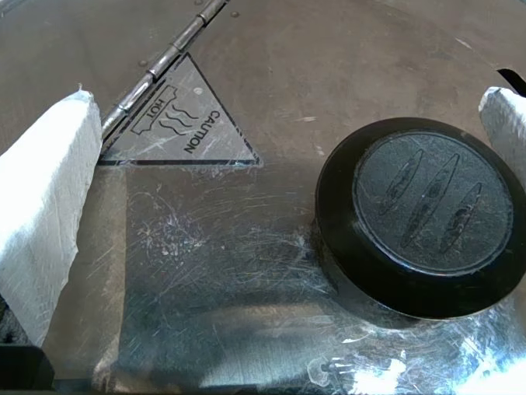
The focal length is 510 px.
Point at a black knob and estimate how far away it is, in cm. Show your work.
Position in the image: (425, 225)
Opposite edges: (344, 139), (503, 297)
Apparent span = sqrt((503 - 344)^2 + (297 - 139)^2) = 224 px
True span: about 4.2 cm
Depth = focal length * true span / apparent span = 510 * 4.2 / 224 = 9.6 cm
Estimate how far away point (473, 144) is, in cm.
10.7
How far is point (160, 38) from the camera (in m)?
0.150
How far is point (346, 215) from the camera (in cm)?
9.9
